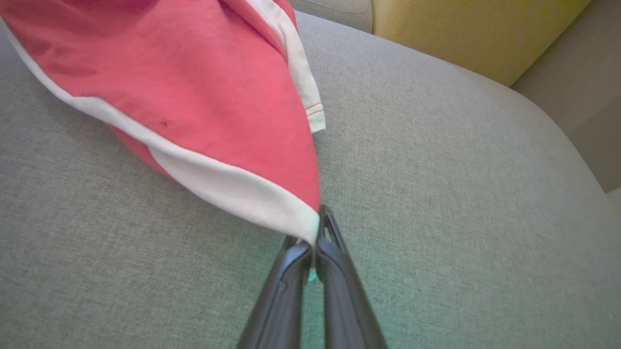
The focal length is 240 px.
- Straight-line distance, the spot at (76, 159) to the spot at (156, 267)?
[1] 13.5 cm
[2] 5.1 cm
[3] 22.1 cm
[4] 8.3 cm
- [4] 8.3 cm
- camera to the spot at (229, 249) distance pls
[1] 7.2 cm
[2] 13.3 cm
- [2] 13.3 cm
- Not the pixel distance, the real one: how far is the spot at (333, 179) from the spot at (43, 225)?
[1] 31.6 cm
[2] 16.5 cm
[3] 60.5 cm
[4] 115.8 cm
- [2] 16.5 cm
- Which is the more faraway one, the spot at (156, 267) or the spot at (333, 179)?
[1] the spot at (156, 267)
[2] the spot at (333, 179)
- [2] the spot at (333, 179)
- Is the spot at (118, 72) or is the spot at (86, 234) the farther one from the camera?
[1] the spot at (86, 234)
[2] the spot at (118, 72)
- [2] the spot at (118, 72)
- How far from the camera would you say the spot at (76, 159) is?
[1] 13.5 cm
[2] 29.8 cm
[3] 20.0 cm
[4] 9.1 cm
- [1] 13.5 cm
